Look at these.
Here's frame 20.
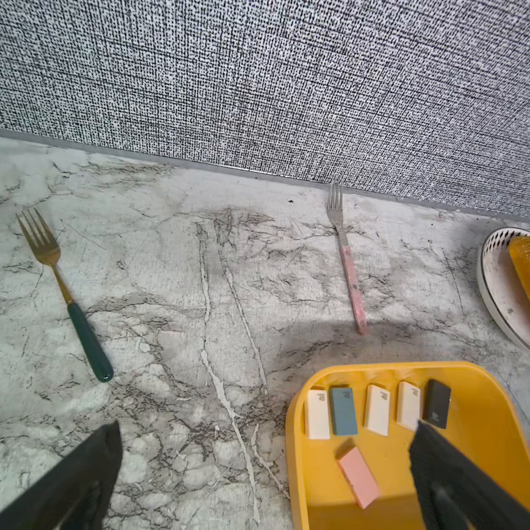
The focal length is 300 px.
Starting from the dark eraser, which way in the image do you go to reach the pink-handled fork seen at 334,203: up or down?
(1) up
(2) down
1

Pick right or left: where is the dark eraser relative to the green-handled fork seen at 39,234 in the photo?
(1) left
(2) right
2

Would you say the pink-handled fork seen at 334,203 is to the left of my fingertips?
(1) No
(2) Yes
1

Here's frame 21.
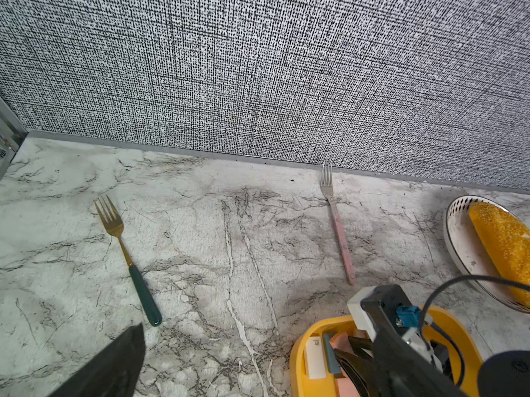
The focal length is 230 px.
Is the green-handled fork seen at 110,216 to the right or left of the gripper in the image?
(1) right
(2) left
2

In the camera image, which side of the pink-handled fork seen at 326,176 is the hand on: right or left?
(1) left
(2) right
1

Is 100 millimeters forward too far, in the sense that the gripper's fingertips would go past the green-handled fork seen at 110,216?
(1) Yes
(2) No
2

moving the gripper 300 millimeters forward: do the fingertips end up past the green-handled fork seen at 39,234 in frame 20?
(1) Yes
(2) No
1

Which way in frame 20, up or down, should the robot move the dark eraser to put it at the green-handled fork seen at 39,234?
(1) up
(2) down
1

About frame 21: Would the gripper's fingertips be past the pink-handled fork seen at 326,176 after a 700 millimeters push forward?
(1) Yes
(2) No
1

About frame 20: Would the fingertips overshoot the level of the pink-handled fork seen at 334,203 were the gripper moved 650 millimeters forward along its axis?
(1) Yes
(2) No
1

